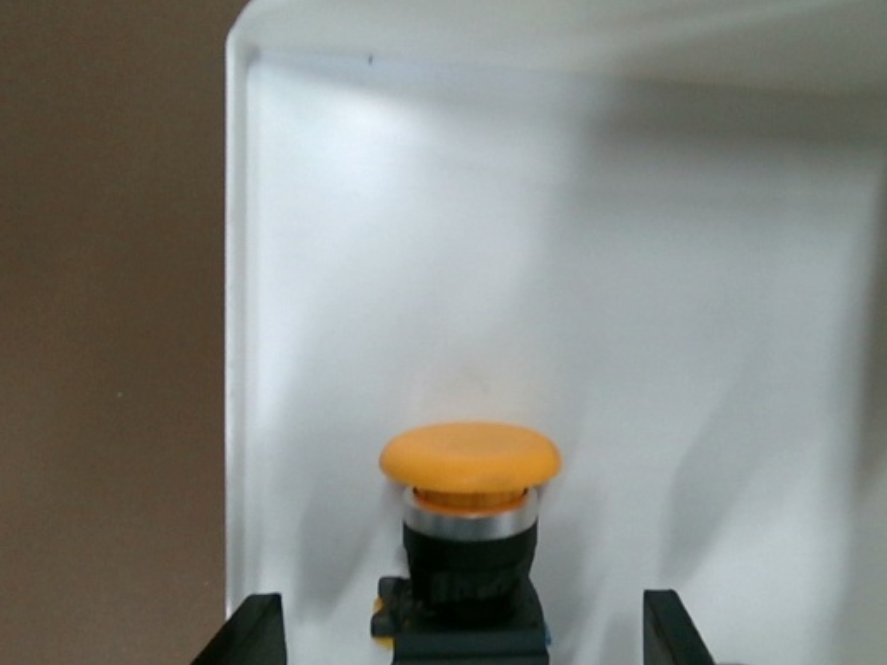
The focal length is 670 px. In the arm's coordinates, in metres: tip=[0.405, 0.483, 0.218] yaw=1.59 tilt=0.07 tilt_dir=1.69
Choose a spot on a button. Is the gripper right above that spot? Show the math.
Button: at (467, 595)
Where the gripper would land: (462, 607)
Error right in the image ≈ 0.000 m
Error up in the image ≈ 0.017 m
Image right, in the arm's axes = (cos(yaw), sin(yaw)) = (cos(1.59), sin(1.59)) = (-0.019, 1.000)
Image up, in the arm's axes = (-sin(yaw), cos(yaw)) = (-1.000, -0.019)
Move = error right × image right + error up × image up = 0.000 × (-0.019, 1.000) + 0.017 × (-1.000, -0.019) = (-0.017, 0.000) m
New position = tip + move = (0.405, 0.483) + (-0.017, 0.000) = (0.388, 0.483) m
Distance to move = √((-0.017)² + 0.000²) = 0.017 m
Lined up (within 0.02 m)? 0.017 < 0.02, so yes
